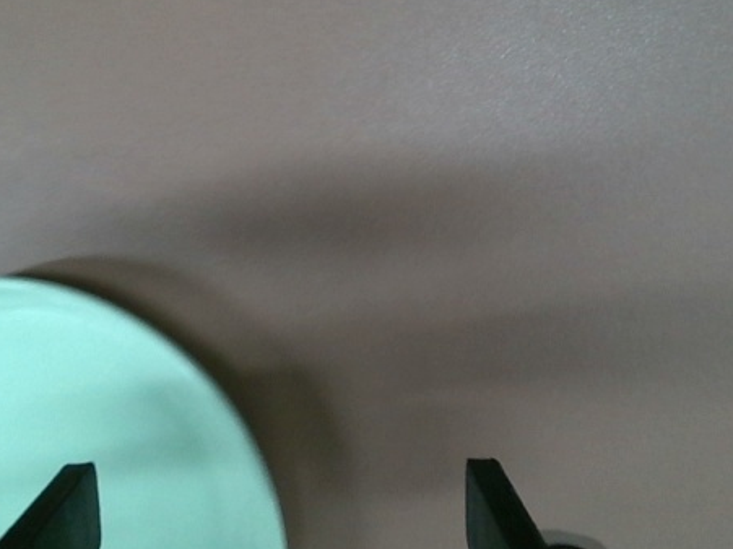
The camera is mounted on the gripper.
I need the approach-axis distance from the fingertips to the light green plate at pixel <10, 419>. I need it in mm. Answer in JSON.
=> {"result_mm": 82}
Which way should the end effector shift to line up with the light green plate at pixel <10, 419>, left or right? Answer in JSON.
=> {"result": "left"}
